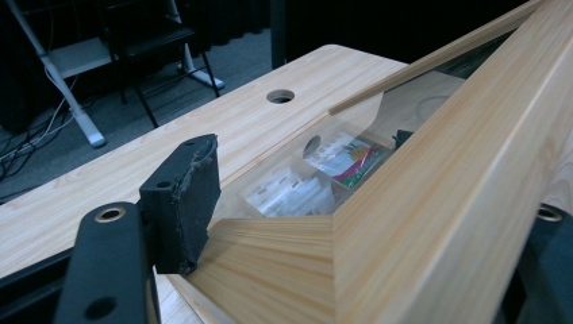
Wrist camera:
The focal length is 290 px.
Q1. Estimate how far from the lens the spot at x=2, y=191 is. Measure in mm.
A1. 1328 millimetres or so.

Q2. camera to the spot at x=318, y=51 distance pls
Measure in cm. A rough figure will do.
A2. It's 65 centimetres away.

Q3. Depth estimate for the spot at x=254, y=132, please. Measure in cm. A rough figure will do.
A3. The depth is 44 centimetres.

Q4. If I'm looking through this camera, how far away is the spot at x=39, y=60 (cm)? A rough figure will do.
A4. Maybe 161 centimetres.

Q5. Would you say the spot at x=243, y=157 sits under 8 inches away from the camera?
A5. No.

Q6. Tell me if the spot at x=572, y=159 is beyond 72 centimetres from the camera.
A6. No.

